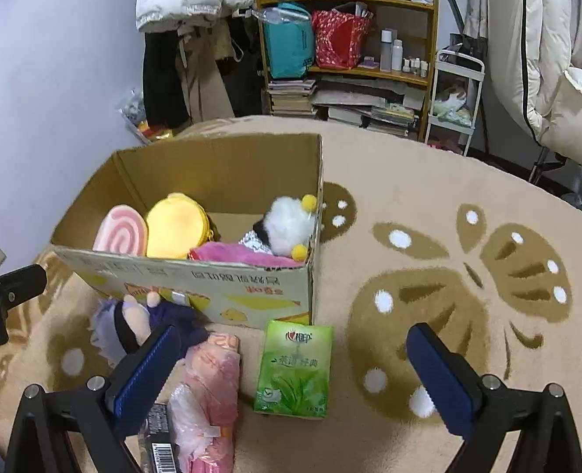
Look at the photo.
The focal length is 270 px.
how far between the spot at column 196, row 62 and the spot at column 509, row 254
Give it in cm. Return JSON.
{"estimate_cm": 118.0}
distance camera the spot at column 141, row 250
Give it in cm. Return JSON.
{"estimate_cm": 24.4}
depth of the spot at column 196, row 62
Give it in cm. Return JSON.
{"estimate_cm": 89.5}
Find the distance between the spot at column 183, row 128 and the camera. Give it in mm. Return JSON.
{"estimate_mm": 1062}
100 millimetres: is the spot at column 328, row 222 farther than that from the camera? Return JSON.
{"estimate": true}
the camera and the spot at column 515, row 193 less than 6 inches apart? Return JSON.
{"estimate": false}
